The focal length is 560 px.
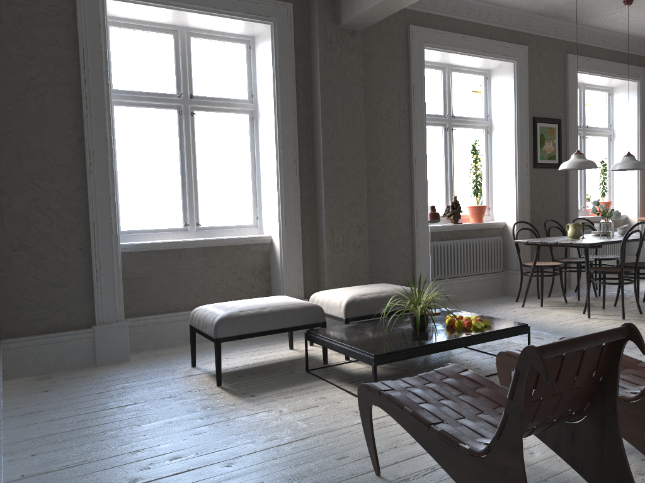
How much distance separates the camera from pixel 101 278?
13.8ft

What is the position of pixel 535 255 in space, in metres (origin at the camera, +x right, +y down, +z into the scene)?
(2.02, 0.15, 5.95)

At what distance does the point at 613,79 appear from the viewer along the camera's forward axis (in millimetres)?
7609

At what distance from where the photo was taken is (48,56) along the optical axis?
401 cm

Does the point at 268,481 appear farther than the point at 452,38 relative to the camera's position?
No

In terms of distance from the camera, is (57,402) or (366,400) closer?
(366,400)

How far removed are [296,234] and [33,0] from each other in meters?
2.67

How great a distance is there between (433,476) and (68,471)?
161 centimetres

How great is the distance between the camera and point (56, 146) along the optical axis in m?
4.06

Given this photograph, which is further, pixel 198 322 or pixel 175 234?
pixel 175 234

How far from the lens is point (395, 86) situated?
5.64 metres

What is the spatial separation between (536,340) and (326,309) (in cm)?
174

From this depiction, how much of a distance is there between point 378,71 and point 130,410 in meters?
3.86

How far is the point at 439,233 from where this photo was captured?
20.7ft

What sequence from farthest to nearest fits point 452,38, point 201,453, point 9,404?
point 452,38, point 9,404, point 201,453

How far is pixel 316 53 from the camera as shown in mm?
4976

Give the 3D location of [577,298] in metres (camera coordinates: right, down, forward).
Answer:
(2.66, 0.66, 6.44)

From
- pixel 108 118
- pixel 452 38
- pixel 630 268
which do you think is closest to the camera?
pixel 108 118

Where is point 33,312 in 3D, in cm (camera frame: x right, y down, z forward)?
(-225, 52, 402)

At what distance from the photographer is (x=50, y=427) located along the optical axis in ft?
9.89

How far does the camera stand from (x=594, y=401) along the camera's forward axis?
200cm

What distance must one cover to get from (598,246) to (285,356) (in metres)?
3.17

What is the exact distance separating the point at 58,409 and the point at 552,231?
576 cm
